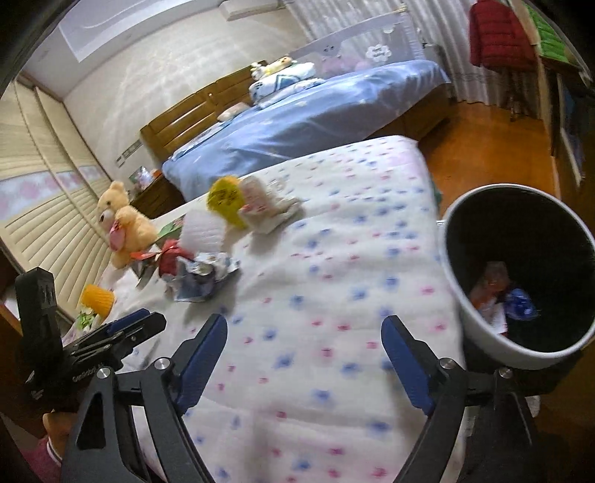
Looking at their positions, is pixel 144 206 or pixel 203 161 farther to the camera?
pixel 144 206

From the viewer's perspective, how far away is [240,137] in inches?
24.93

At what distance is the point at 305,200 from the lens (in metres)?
0.284

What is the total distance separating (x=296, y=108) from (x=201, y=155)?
0.365 m

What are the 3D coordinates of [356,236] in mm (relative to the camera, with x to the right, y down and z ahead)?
(50, -18, 207)

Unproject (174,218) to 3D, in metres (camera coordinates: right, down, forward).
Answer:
(-0.329, -0.095, 0.521)

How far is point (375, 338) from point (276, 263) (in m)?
0.125

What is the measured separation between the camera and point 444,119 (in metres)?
1.281

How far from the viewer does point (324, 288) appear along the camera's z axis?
0.604ft

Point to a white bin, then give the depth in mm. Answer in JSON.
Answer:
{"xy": [456, 282], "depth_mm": 146}

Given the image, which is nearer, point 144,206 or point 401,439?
point 401,439

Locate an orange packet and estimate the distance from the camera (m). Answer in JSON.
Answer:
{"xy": [490, 282], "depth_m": 0.228}

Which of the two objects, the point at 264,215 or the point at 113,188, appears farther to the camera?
the point at 113,188

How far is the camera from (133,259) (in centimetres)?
33.9

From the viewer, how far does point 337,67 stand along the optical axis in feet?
5.503

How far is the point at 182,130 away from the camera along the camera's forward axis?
2.014m

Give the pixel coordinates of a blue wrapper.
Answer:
[520,302]

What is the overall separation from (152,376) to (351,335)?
123 mm

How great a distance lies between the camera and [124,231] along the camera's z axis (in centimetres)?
45.7

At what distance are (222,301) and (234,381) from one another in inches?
3.69
